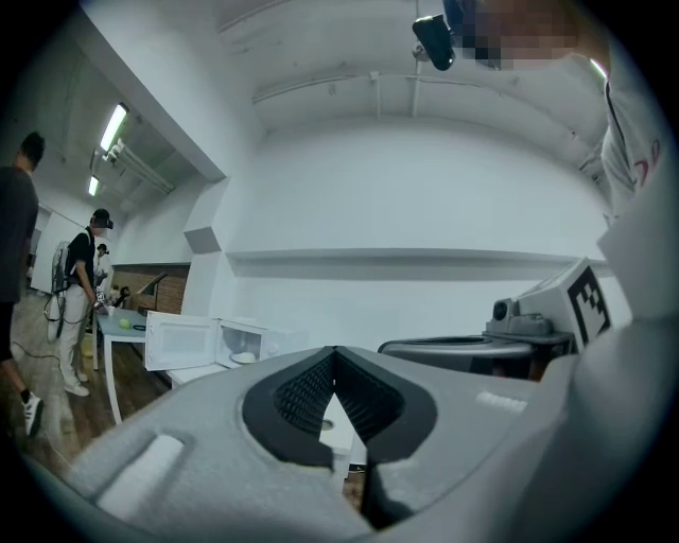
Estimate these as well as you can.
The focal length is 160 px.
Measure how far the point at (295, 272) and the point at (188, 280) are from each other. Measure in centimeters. roughly 100.5 centimetres
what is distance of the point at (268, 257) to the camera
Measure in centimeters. roughly 116.7 centimetres
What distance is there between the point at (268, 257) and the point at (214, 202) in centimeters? roughly 67.8 centimetres
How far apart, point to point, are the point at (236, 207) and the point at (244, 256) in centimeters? roughly 46.9 centimetres
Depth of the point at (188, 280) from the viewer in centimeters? roughly 110.3 centimetres
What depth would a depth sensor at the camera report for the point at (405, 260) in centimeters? roughly 99.6 centimetres
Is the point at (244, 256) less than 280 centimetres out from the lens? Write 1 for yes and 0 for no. 1
